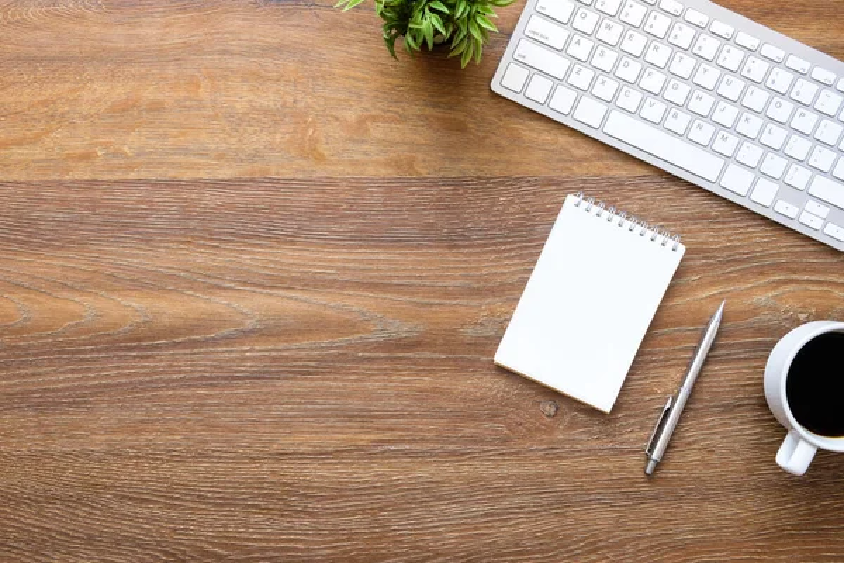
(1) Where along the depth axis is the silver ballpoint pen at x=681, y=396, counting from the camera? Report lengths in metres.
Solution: Roughly 0.952 m from the viewpoint.
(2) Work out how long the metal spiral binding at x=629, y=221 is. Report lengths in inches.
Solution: Probably 3.2 in.
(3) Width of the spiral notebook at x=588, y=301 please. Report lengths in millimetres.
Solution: That'd be about 92 mm.
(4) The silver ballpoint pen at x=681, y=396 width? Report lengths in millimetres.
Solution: 9 mm or so.
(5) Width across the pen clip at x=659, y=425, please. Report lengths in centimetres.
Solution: About 0.4 cm, judging by the image.
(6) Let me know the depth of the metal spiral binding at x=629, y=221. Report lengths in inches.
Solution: The metal spiral binding at x=629, y=221 sits about 37.7 in away.
